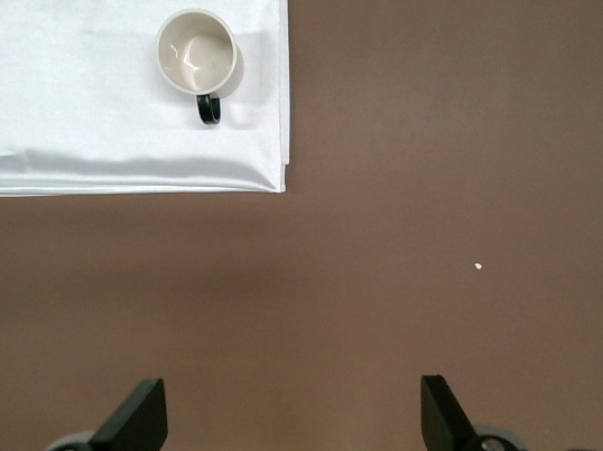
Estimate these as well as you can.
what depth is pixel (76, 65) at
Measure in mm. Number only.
591

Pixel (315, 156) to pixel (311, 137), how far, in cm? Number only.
2.7

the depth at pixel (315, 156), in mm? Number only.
604

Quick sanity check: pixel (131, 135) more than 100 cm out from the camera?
no

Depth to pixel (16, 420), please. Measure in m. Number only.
0.673

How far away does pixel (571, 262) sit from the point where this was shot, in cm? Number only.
61.5

